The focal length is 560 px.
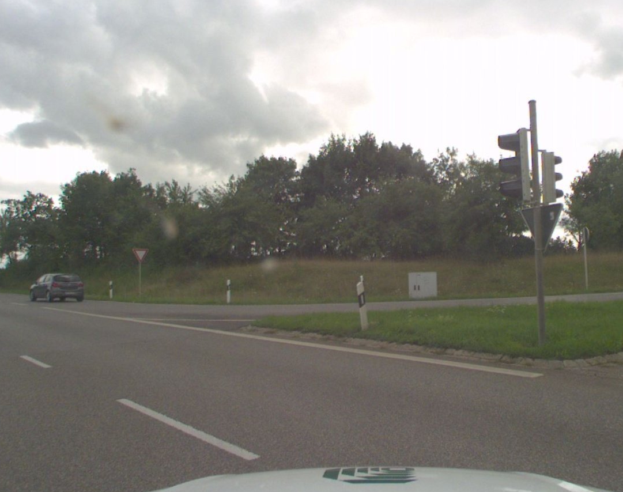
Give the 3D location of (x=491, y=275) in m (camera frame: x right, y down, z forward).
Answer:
(9.08, 1.43, 27.31)

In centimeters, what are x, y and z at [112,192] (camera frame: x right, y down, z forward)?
(-1897, -504, 5623)

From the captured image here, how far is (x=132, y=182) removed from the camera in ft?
189

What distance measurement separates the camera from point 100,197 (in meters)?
52.2

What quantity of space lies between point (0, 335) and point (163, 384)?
30.0ft

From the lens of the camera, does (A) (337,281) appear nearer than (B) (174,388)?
No

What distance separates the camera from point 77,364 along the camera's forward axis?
30.5 ft

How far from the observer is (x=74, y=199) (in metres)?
52.8

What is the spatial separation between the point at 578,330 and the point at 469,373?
277 centimetres

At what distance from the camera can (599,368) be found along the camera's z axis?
7033 mm

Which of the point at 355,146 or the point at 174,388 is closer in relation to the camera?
the point at 174,388

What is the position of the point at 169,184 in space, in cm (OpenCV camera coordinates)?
(-1434, -628, 5923)

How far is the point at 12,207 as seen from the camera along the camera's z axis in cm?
6108

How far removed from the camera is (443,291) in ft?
83.5

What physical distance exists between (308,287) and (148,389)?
23028 mm

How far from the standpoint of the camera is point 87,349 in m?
11.0

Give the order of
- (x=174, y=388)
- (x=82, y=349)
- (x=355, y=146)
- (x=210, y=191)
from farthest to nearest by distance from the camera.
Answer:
(x=355, y=146), (x=210, y=191), (x=82, y=349), (x=174, y=388)

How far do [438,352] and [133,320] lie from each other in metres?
11.1

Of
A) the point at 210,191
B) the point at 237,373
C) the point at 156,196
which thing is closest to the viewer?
the point at 237,373

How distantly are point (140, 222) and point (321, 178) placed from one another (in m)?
17.0

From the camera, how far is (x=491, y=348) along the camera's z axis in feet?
27.1

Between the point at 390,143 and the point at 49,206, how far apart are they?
3549 cm

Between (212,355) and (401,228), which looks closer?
(212,355)
